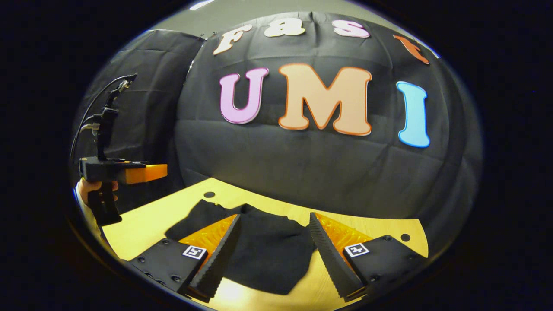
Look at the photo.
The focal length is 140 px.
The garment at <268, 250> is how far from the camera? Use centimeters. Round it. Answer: Close to 30 centimeters.
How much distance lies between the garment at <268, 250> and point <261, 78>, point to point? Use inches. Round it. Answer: Estimated: 27 inches.
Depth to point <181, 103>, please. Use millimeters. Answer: About 728 millimeters from the camera.
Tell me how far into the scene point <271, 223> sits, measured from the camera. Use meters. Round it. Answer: Estimated at 0.40 meters.
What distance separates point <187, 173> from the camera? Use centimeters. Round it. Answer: That's 85 centimeters.
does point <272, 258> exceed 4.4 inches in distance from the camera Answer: yes
